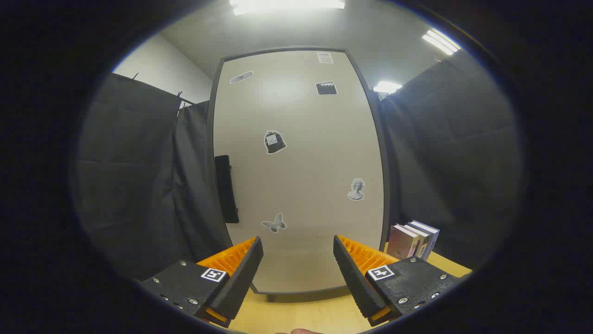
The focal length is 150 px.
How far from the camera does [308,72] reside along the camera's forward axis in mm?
274

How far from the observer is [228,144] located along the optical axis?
0.270 meters

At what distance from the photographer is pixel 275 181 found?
27.5 cm

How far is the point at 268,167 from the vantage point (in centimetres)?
27.4

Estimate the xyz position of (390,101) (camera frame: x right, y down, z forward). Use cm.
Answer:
(59.3, -54.0, 76.4)

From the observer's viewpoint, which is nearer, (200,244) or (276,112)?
(276,112)

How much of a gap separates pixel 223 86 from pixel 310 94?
208 mm

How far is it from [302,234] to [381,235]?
0.585 feet

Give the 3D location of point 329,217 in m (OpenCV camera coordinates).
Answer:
(0.056, 0.099, 0.278)

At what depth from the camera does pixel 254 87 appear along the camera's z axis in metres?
0.272

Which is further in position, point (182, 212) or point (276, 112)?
point (182, 212)

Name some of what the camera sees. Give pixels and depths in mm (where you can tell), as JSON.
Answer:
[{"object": "table", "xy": [301, 311]}, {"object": "cabinet door", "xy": [296, 172], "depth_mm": 276}]

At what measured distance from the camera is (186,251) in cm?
69.2

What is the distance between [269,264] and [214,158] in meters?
0.283

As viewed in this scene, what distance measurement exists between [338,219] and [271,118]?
0.260m

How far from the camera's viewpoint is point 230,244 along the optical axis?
0.265 m

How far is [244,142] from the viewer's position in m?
0.272

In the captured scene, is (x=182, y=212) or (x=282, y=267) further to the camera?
(x=182, y=212)
